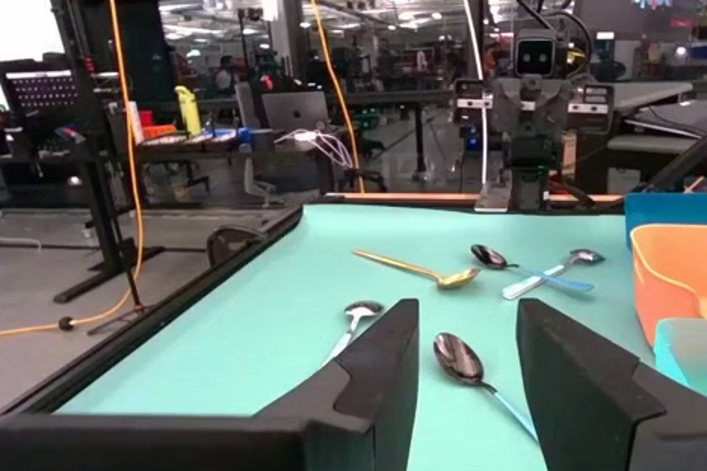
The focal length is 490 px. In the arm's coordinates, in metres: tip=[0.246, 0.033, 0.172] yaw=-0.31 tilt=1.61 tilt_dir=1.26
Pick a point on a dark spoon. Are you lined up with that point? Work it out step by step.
Dark spoon: at (461, 360)
Where the gripper would land if lowered straight down: below the picture
Gap right in the picture ≈ 0.019 m
Gap up in the picture ≈ 0.248 m
Picture right, in the arm's axes = (cos(yaw), sin(yaw)) = (cos(-0.31), sin(-0.31)) = (0.952, -0.305)
Picture up, in the arm's axes = (-sin(yaw), cos(yaw)) = (0.305, 0.952)
Move = gap right × picture right + gap up × picture up = 0.019 × (0.952, -0.305) + 0.248 × (0.305, 0.952) = (0.094, 0.230) m
Goal = tip + move = (0.246, 0.033) + (0.094, 0.230) = (0.340, 0.263) m
Length of the move = √(0.094² + 0.230²) = 0.248 m
Lined up (within 0.02 m)? 0.248 ≥ 0.02, so no
